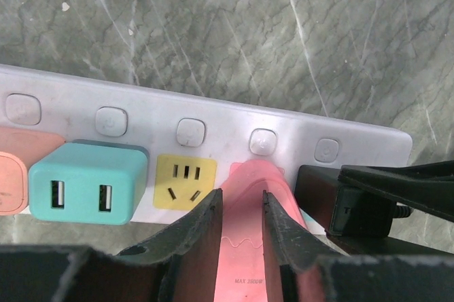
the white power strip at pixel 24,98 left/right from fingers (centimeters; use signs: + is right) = -10.9
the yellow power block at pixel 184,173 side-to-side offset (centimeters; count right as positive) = -3.5
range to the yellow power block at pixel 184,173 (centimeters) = 16.9
